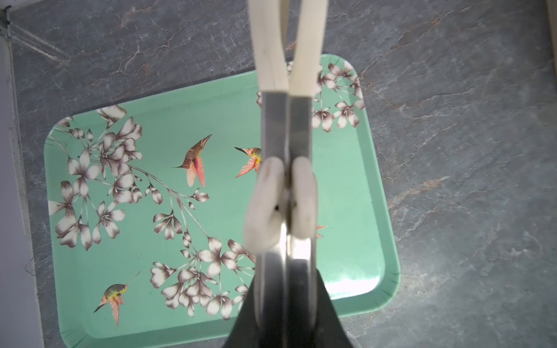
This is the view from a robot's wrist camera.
From the camera, how far is the green tray located at (151,271)? Tell me briefly. The green tray located at (151,271) sits about 269 mm away.
what is distance of the point at (231,231) to the camera
Tell me briefly. Depth: 264 mm.
how far away is the point at (353,137) from the green tray located at (151,271)
Tell me briefly. About 324 mm apart.
Tell me the distance from the viewpoint to the point at (376,64). Tell me briefly. 270 mm, roughly.
